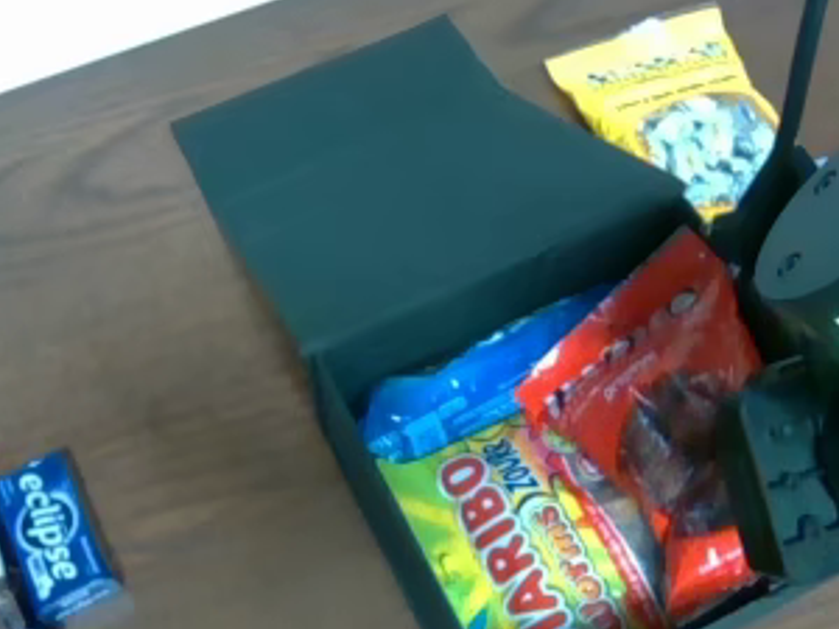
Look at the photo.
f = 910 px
(1) Any idea how wide the blue Eclipse gum pack near (71,582) is, in centimetres? No need to be exact.
Solution: Measured across, the blue Eclipse gum pack near (71,582) comes to 4 centimeters.
(2) Find the depth of the blue Eclipse gum pack near (71,582). In centimetres, please. No need to be exact.
Solution: Looking through the camera, the blue Eclipse gum pack near (71,582) is about 43 centimeters away.
(3) how long the blue Eclipse gum pack near (71,582) is, in centimetres? No need to be exact.
Solution: The estimate for the length of the blue Eclipse gum pack near (71,582) is 8 centimeters.
